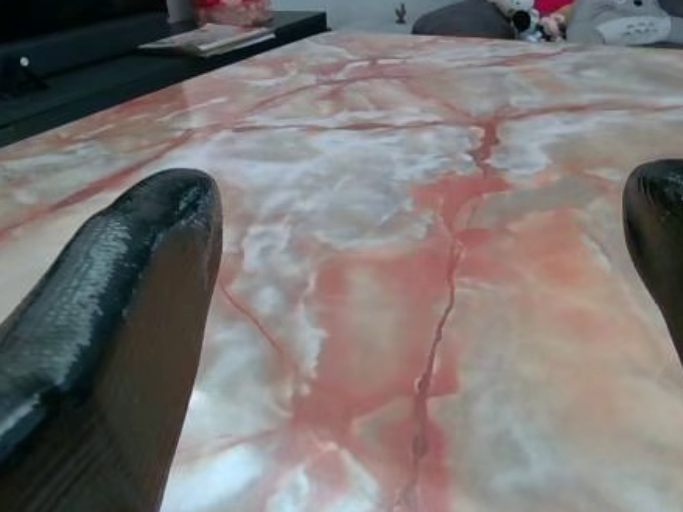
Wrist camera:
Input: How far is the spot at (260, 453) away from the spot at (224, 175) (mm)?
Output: about 239 mm
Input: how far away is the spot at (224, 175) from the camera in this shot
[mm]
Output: about 411 mm
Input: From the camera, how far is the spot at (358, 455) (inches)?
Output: about 8.0 in
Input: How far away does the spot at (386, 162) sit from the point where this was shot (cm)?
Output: about 41.0 cm
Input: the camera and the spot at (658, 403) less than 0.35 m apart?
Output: yes
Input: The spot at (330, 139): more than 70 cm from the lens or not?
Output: no
